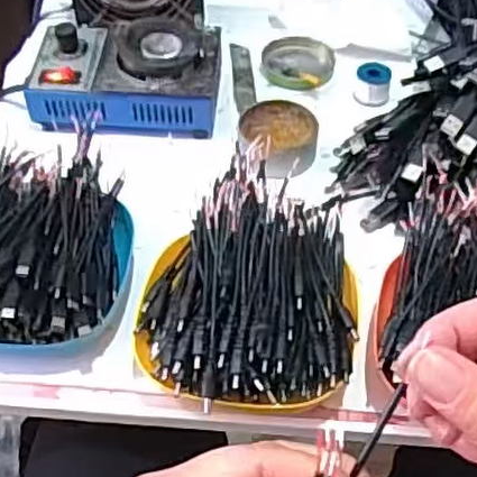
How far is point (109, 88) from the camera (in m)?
0.58
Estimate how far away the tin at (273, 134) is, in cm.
59.9
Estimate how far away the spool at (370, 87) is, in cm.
64.6
